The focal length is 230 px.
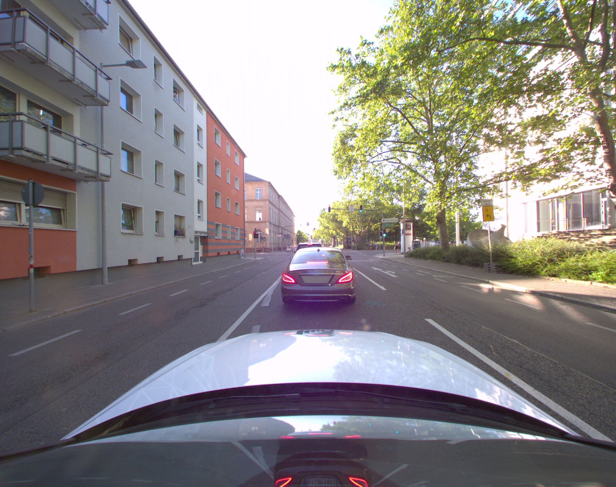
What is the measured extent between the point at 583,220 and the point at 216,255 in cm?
3068

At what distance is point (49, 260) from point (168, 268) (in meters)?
6.36

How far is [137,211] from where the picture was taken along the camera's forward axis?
11.4 m

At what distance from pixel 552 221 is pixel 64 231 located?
97.8 ft

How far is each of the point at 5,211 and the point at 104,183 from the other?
252cm

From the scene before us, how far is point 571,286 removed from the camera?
7086 mm

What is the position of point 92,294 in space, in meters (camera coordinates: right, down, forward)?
(-7.12, 1.68, 7.45)

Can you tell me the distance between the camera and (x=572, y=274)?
7.91 m

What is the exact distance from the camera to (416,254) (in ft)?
66.0

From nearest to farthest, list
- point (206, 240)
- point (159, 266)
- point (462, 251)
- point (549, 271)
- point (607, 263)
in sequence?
point (607, 263)
point (549, 271)
point (159, 266)
point (462, 251)
point (206, 240)

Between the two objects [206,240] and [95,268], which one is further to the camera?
[206,240]

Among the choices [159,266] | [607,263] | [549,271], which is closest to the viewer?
[607,263]

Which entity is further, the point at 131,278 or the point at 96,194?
the point at 131,278

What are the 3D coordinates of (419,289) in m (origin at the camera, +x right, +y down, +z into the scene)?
(3.55, 1.54, 7.62)

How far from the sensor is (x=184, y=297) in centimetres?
723

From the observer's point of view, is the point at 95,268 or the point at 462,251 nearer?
the point at 95,268

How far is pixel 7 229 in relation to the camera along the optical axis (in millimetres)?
6376

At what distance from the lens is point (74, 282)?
8.29 metres

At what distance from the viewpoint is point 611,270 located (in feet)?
22.6

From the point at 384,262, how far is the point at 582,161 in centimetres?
1260

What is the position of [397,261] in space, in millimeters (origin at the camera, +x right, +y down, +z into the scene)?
(7173, 1627, 19388)

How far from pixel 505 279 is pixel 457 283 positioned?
1.80m

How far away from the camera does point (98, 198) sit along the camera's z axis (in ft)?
29.9
